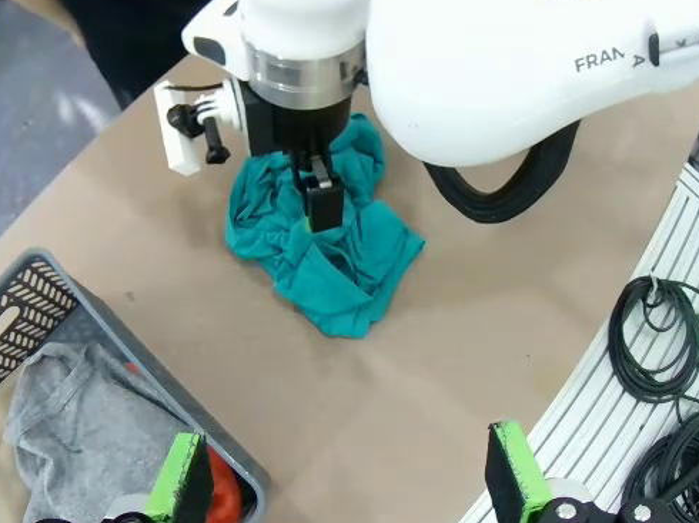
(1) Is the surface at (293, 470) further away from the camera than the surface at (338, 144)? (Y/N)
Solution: N
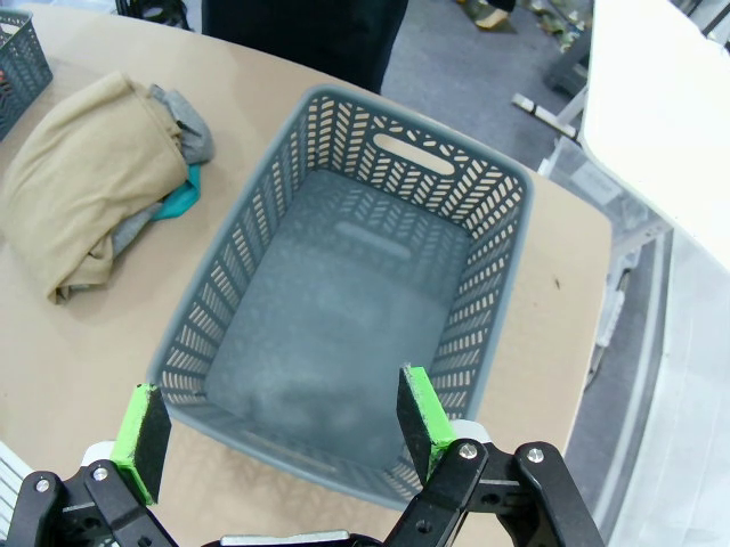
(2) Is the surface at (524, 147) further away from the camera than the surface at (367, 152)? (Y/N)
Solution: Y
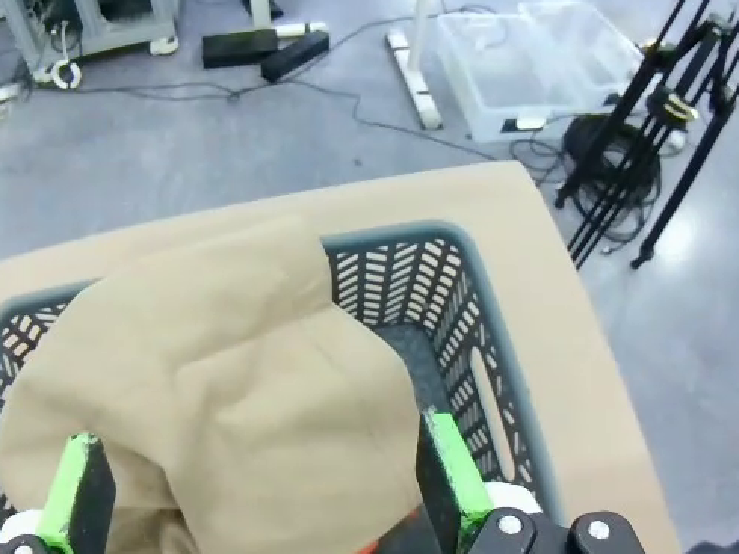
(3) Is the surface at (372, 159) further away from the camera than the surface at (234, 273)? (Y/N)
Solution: Y
